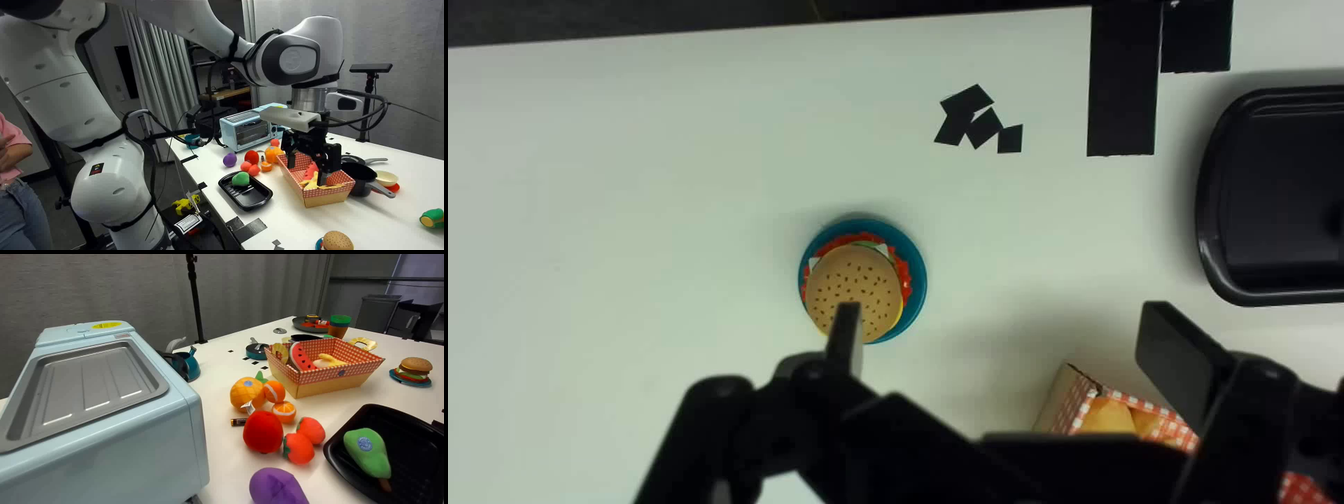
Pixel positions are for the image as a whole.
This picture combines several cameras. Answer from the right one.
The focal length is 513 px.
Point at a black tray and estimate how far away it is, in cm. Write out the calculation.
Location: (1280, 203)
Endpoints: (1269, 88), (1269, 306)
Size in the image = 306 - 88 = 218 px
Actual size: about 15.6 cm
Distance = focal length * actual size / size in the image = 513 * 15.6 / 218 = 36.7 cm
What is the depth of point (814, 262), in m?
0.38
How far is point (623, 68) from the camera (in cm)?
38.5
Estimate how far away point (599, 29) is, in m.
1.09
